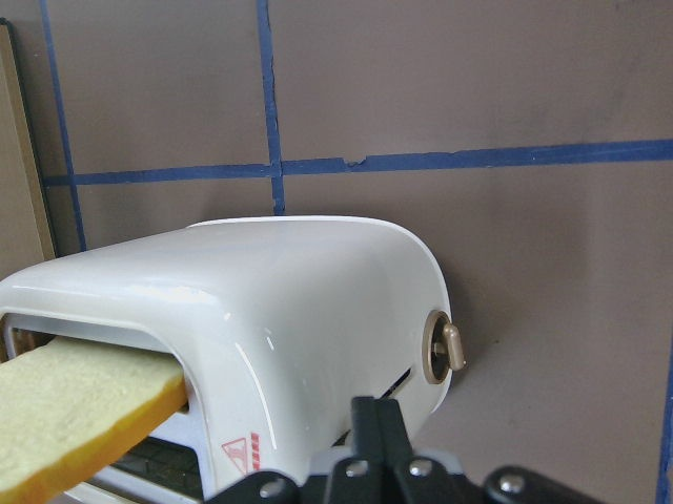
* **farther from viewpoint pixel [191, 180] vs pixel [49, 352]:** Pixel [191, 180].
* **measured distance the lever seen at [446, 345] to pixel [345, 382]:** 8.3 centimeters.
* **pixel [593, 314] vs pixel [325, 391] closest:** Pixel [325, 391].
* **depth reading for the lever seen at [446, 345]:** 25.4 centimeters.
